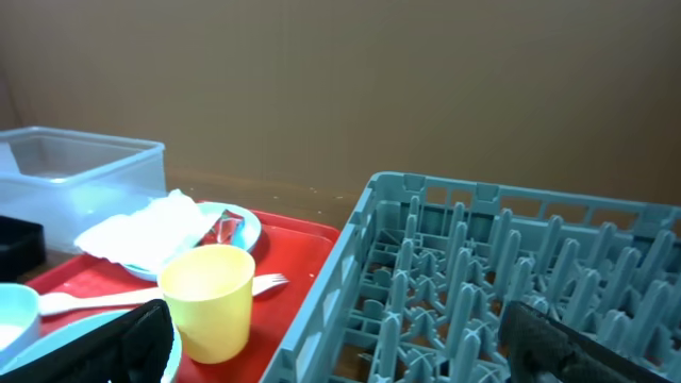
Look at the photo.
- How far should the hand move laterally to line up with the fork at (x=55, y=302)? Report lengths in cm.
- Left 29.5 centimeters.
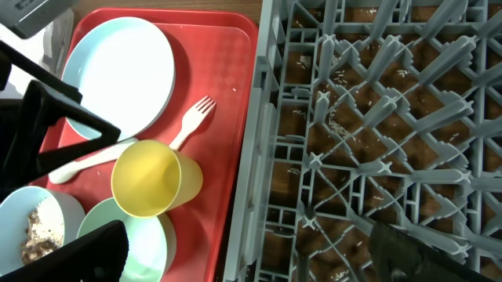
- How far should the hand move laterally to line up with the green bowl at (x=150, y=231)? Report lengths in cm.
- Left 12.5 centimeters.
